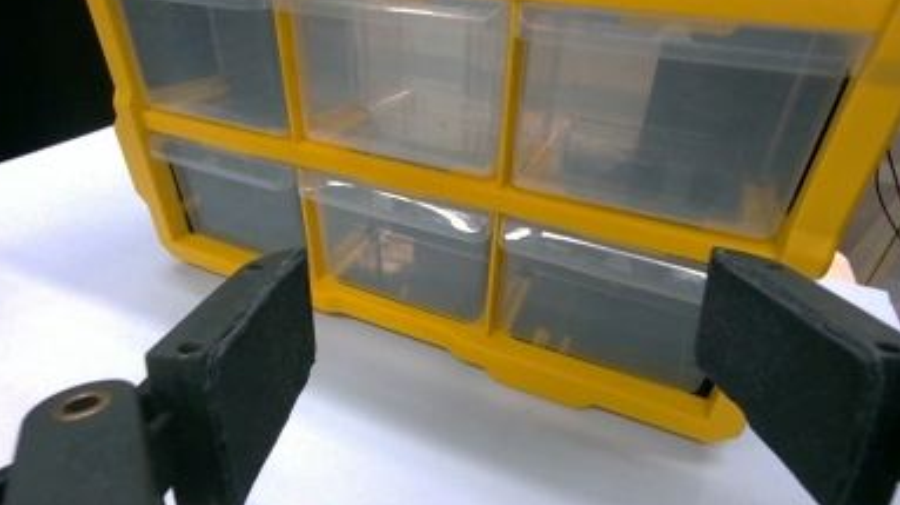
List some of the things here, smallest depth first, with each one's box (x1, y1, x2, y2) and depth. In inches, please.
- clear plastic drawer: [515, 5, 865, 237], 7.9 in
- clear plastic drawer: [501, 218, 705, 392], 10.2 in
- clear plastic drawer: [301, 171, 491, 322], 11.5 in
- clear plastic drawer: [150, 136, 305, 251], 13.3 in

